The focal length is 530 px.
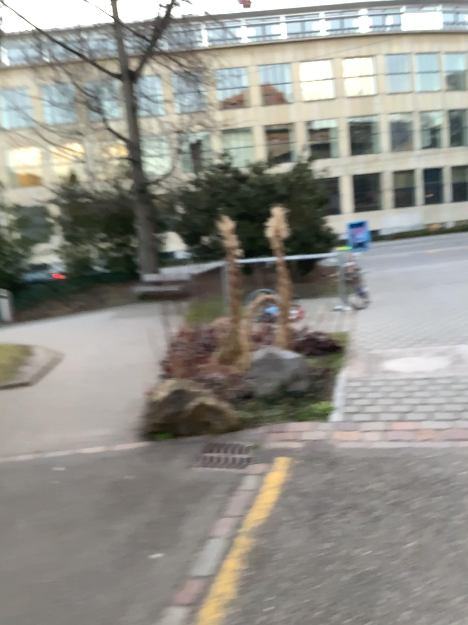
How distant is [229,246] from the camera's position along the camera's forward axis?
4902 mm

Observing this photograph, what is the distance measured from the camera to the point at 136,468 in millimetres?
3674

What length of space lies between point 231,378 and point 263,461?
1.41m

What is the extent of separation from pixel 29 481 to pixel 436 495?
8.55ft

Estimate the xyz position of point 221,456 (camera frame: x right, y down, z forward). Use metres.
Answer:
(-0.08, 1.08, 3.77)

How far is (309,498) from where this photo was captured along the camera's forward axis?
3018mm

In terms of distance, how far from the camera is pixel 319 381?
4852 mm

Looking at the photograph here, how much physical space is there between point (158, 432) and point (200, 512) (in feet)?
4.45

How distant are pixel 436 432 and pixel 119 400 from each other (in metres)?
2.79

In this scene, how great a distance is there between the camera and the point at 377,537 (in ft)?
8.34

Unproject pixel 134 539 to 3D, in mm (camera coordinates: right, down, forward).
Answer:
(-517, 1223, 2750)

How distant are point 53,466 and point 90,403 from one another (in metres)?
1.13

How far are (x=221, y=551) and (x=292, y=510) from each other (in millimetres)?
510

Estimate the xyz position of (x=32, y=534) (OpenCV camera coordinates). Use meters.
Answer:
(-1.10, 1.25, 2.88)

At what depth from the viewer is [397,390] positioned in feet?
15.1

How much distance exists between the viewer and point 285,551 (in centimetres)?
251

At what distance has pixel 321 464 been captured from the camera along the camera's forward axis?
137 inches

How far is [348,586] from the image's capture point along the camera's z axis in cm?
221
